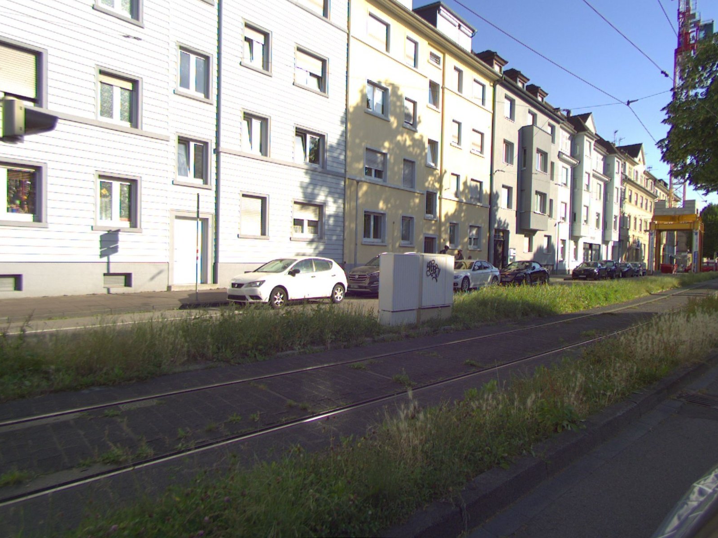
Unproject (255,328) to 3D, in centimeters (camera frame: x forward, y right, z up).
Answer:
(665, -155, -86)

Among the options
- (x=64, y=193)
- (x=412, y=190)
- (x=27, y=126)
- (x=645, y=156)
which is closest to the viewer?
(x=27, y=126)

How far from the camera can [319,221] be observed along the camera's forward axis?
19.4 metres

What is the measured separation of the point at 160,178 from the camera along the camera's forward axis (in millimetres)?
13960

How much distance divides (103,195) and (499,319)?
11.6 metres

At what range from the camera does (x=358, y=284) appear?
52.0 feet

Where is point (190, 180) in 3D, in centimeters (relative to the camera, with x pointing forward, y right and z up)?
(1502, -575, 292)

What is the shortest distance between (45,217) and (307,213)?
9428 millimetres

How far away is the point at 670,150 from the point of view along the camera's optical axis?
966 inches

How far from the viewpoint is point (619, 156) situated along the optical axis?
5164cm

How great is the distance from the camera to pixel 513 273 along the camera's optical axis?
80.3 ft

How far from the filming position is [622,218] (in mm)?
57519

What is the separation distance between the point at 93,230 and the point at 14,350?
9074 mm

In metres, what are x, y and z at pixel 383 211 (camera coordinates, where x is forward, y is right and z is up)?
(22.28, 1.24, 2.78)

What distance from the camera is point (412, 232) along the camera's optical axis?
2433 cm

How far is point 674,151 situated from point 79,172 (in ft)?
90.6

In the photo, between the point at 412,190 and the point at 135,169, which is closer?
the point at 135,169

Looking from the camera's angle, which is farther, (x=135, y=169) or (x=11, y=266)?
(x=135, y=169)

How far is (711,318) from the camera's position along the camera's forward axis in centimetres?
829

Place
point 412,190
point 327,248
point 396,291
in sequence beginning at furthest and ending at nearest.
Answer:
point 412,190
point 327,248
point 396,291

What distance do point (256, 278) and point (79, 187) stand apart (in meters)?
5.68

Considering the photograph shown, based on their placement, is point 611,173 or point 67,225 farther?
point 611,173

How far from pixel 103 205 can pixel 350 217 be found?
409 inches
